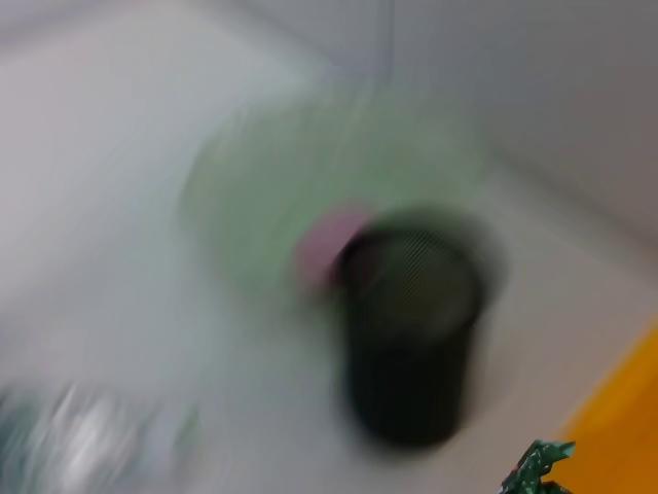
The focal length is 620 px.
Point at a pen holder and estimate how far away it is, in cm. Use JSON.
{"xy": [411, 351], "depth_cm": 31.1}
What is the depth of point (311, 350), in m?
0.397
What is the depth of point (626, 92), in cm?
40.8
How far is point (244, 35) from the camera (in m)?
0.651
